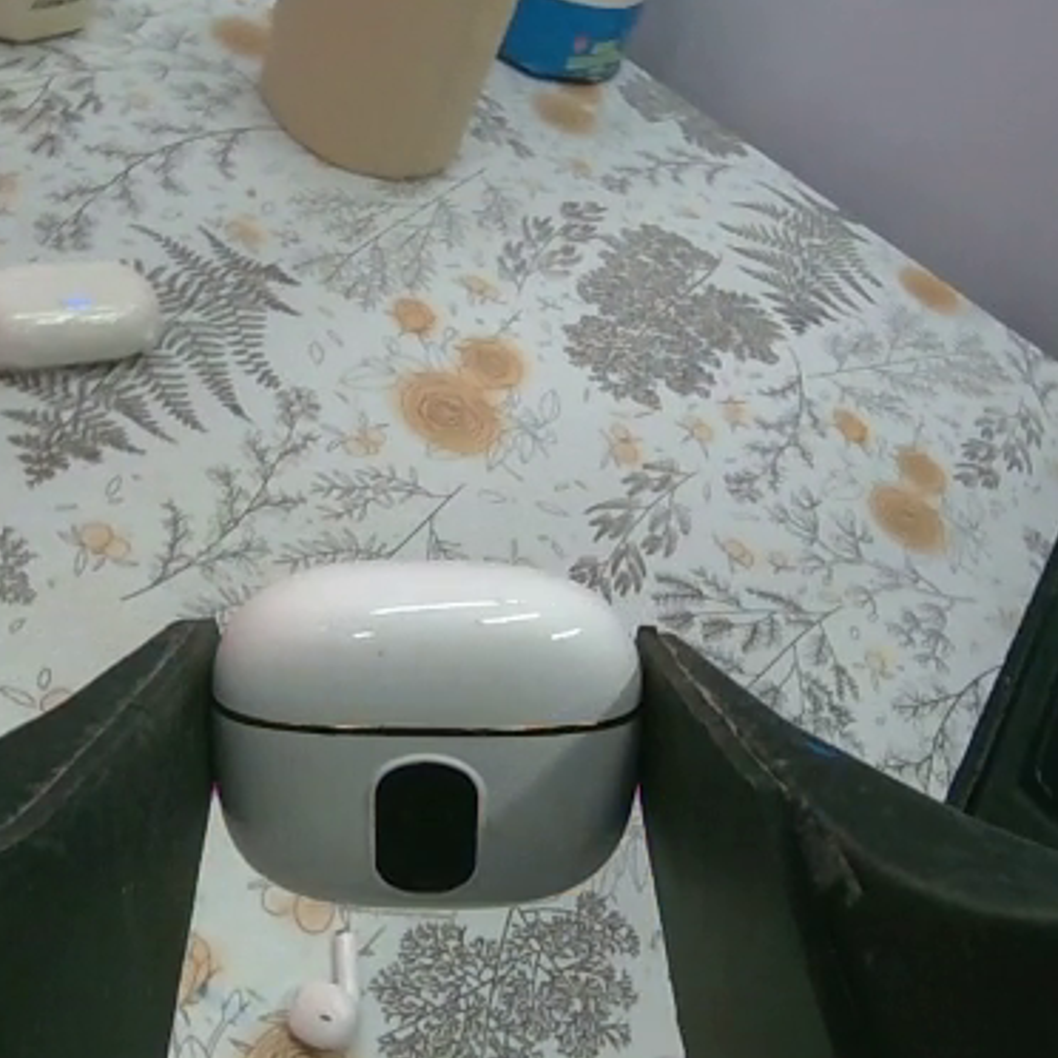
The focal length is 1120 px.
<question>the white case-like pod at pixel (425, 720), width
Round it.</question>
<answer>About 5 cm</answer>
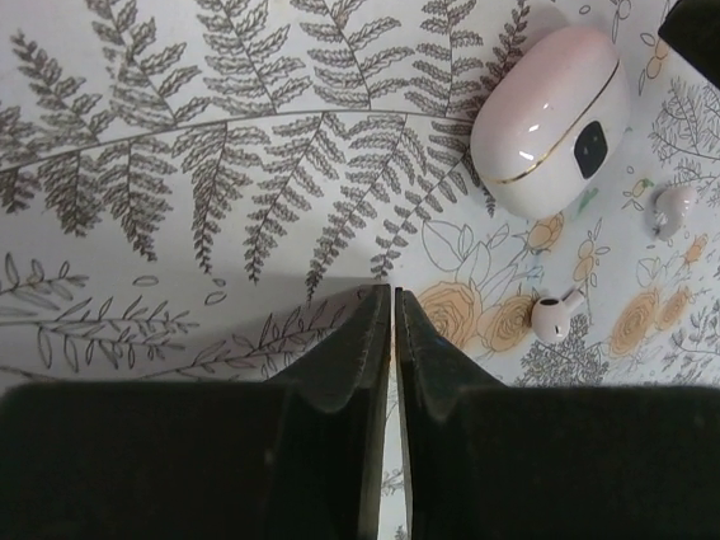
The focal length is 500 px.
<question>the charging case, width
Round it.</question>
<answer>About 5 cm</answer>
